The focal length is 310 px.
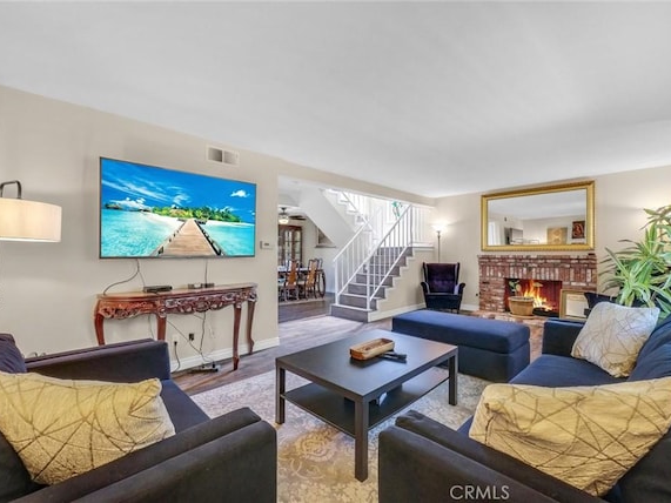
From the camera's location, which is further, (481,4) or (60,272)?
(60,272)

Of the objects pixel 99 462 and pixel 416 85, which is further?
pixel 416 85

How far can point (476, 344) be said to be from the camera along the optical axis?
280 centimetres

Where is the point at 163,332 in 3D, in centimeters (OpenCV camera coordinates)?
(-144, 68, 259)

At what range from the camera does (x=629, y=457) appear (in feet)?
2.64

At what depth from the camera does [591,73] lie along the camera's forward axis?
2.13m

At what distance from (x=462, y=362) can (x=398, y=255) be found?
11.3 ft

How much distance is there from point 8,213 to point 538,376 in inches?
126

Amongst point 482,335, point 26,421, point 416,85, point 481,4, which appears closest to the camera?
point 26,421

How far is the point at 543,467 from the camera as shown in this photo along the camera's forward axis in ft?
2.86

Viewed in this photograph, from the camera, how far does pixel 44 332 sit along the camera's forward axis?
92.5 inches

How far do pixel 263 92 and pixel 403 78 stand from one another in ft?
3.26

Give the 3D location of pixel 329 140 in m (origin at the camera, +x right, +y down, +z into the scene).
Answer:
(-0.07, -1.15, 3.27)

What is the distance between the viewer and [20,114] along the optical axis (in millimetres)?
2246

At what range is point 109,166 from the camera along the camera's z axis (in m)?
2.57

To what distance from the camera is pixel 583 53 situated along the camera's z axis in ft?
6.23

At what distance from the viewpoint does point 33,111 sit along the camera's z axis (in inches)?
90.4

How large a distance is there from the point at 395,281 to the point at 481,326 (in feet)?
9.45

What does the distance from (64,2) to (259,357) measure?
308 cm

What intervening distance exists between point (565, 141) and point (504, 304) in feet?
10.8

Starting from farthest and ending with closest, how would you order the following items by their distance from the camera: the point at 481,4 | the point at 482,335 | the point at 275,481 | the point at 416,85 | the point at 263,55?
1. the point at 482,335
2. the point at 416,85
3. the point at 263,55
4. the point at 481,4
5. the point at 275,481

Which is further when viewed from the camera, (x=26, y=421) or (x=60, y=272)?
(x=60, y=272)

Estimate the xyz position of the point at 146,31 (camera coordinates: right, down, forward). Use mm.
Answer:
(-1011, -1175, 1643)
